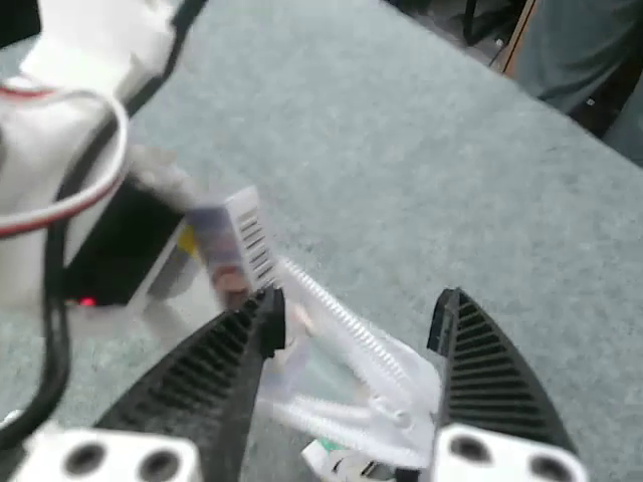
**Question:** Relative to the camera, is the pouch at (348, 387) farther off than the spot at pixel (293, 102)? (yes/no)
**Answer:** No.

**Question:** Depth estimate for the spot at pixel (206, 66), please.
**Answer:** Roughly 0.491m.

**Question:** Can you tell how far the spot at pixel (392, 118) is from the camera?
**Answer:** Roughly 0.449m.

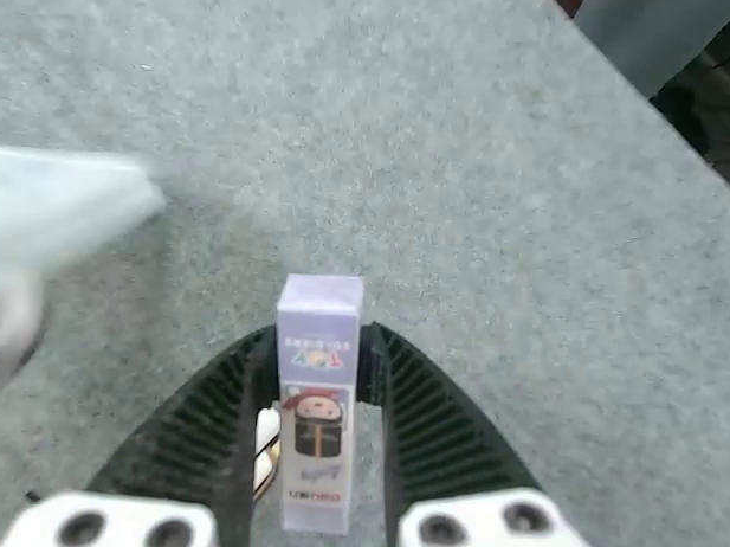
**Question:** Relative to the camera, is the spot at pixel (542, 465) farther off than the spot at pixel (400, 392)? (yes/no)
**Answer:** Yes.

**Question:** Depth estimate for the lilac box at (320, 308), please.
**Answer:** Roughly 0.117m.

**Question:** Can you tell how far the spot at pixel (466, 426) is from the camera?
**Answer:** Roughly 0.099m.

